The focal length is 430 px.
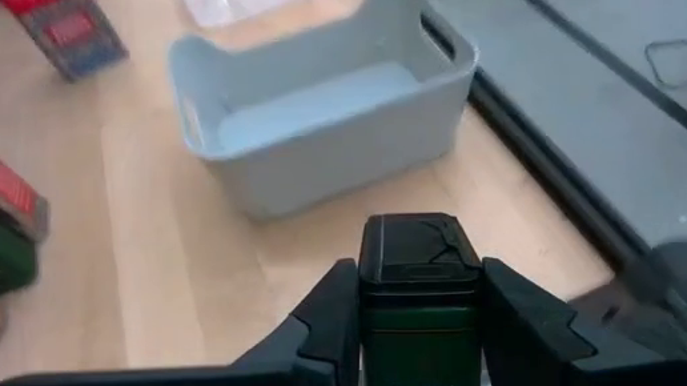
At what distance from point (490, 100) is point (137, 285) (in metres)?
0.302

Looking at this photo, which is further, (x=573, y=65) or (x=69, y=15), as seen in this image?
(x=573, y=65)

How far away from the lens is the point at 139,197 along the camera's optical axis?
1.144ft

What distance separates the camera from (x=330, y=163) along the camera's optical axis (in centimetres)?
28.8

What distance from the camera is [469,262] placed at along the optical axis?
98 millimetres

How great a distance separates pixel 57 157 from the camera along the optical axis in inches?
15.24

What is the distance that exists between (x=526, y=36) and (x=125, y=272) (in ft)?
6.175

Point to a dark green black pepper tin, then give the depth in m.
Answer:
(418,332), 0.093 m

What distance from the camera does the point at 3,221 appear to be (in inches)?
12.20

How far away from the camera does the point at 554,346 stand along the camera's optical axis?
0.063m

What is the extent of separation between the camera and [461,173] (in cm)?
32.3

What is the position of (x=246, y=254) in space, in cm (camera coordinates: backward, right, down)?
(-30.4, -6.6, 4.3)

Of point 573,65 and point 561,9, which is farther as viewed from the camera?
point 561,9

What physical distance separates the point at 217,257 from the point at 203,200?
0.055m

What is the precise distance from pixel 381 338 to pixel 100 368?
24.5 cm

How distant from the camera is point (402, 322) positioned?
0.306ft

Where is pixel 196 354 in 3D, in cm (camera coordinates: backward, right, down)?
(-26.6, -8.9, 9.8)

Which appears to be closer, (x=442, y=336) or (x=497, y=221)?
(x=442, y=336)
